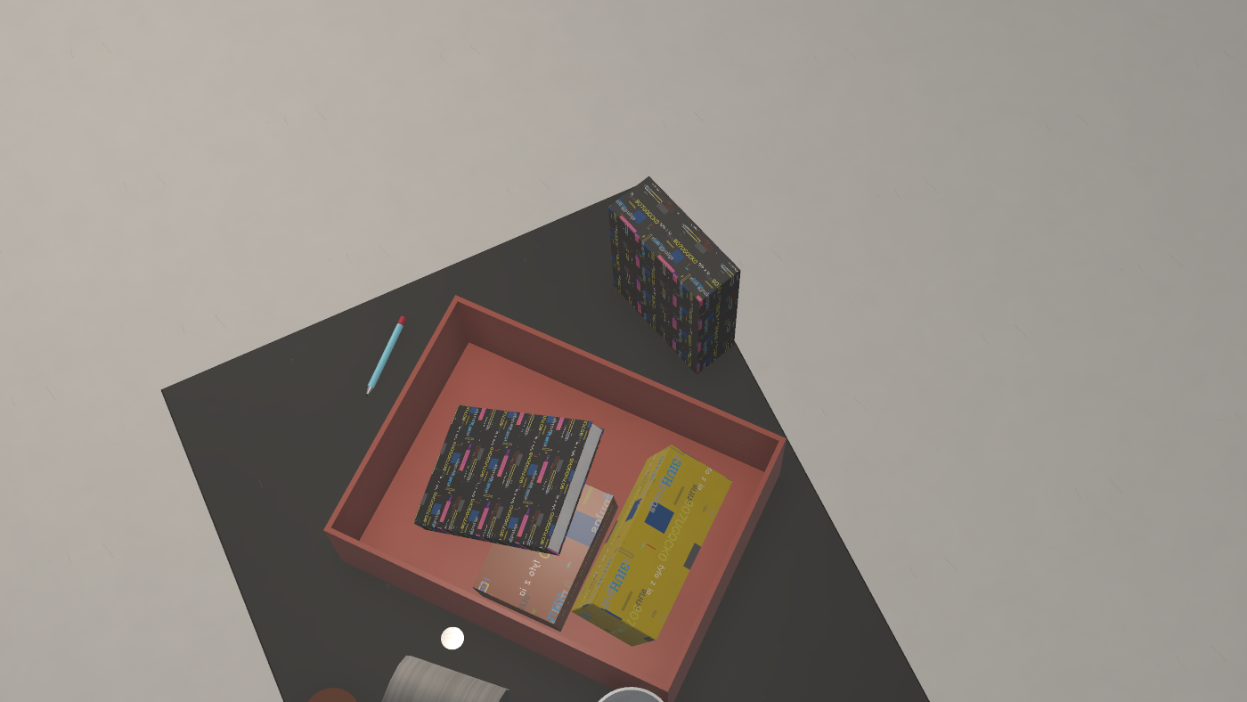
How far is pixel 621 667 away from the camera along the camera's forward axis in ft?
5.792

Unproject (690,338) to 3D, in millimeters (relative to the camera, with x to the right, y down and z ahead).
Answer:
(75, -14, 1938)

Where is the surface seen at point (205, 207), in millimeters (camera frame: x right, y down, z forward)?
(-763, -262, 3168)

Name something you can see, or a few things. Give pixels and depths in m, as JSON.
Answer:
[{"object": "book", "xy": [509, 477], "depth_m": 1.844}]

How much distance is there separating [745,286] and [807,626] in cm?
125.3

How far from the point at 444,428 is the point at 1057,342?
55.66 inches

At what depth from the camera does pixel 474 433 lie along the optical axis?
6.261ft

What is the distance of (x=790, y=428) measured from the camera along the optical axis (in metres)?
2.976

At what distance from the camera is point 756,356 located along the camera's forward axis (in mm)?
3029

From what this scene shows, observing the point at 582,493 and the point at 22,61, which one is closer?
the point at 582,493

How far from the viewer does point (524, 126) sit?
3.218m

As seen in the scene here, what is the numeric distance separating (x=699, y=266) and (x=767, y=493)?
10.61 inches

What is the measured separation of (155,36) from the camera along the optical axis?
3.312 metres

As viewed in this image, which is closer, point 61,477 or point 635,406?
point 635,406

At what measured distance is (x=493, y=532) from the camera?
5.984 feet

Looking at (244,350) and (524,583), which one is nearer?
(524,583)

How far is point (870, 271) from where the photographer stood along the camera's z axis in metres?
3.087

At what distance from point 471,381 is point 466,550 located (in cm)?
20.3
